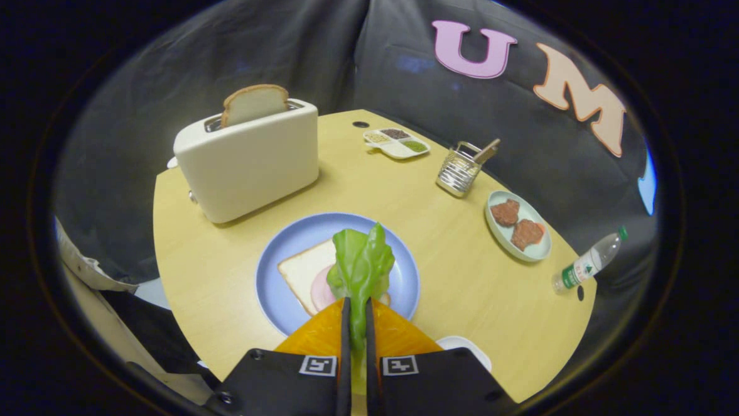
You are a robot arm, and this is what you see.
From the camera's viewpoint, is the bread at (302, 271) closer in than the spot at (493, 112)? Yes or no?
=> Yes
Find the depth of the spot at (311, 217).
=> 287 mm
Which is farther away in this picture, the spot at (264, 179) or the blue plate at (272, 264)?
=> The spot at (264, 179)
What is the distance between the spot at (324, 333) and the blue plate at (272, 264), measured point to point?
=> 183 mm
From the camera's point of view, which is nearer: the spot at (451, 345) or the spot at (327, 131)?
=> The spot at (451, 345)
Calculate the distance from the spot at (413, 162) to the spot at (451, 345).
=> 467 mm
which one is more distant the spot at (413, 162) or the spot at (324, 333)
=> The spot at (413, 162)
